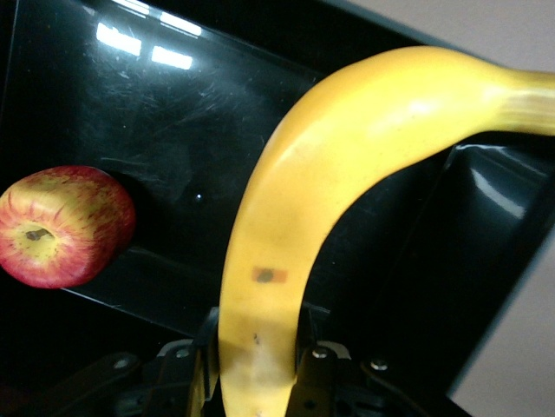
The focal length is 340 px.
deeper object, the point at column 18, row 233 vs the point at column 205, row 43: The point at column 205, row 43
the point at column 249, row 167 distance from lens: 23.3 cm
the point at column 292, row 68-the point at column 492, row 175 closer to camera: The point at column 492, row 175
